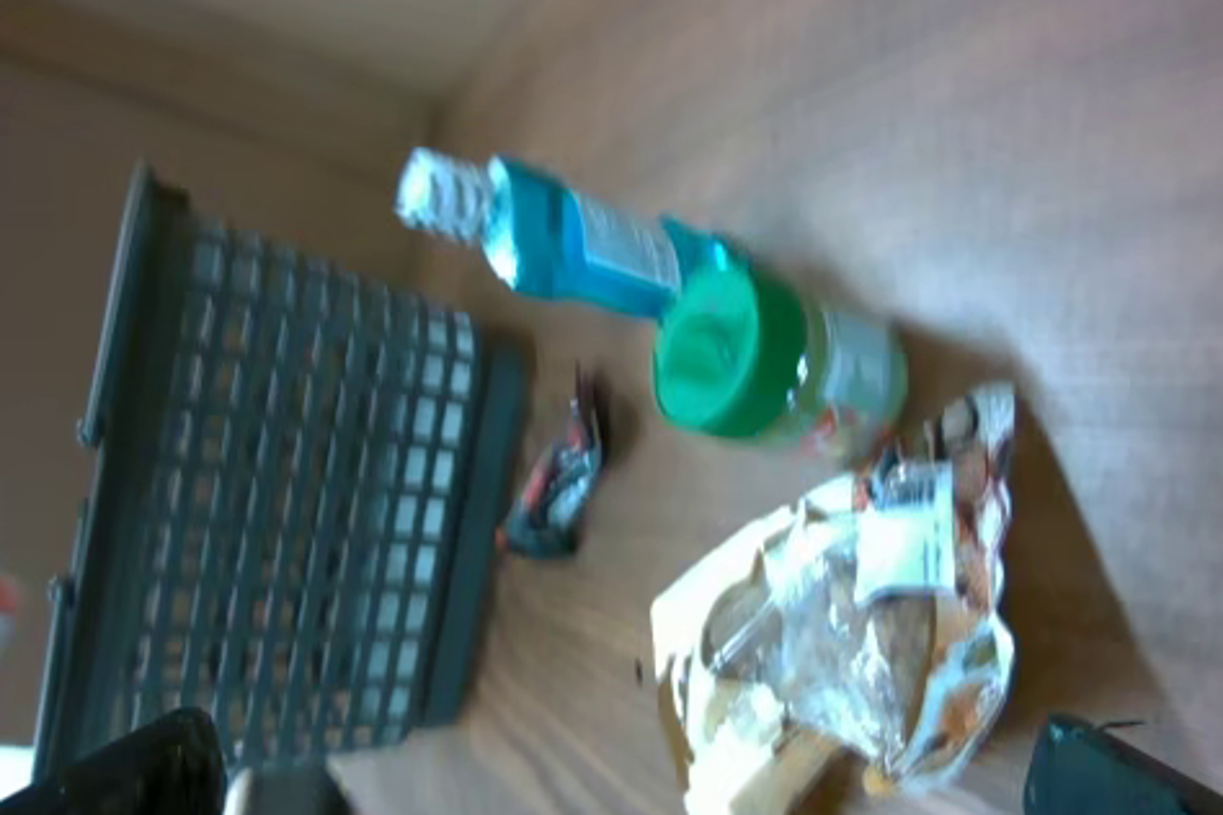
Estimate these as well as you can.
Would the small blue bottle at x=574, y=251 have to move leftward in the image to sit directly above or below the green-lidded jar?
no
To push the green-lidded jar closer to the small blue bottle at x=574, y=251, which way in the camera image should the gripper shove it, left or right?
left
